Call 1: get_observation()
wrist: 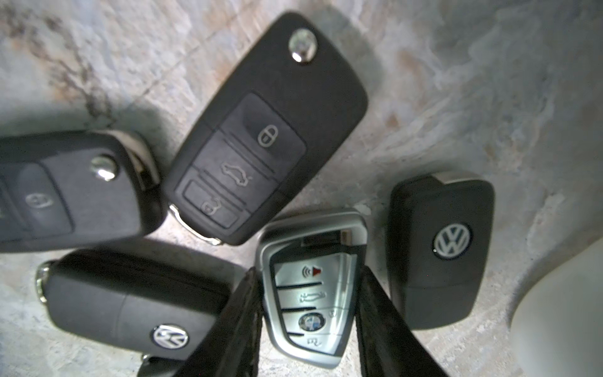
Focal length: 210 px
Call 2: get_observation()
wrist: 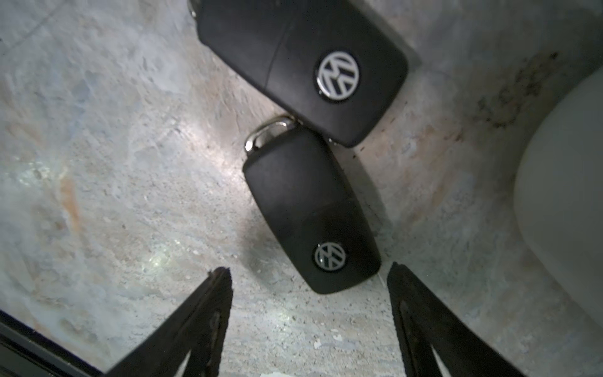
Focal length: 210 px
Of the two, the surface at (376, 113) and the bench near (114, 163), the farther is the bench near (114, 163).
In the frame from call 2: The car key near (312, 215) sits 83 mm from the camera.
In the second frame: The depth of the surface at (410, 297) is 80 mm.
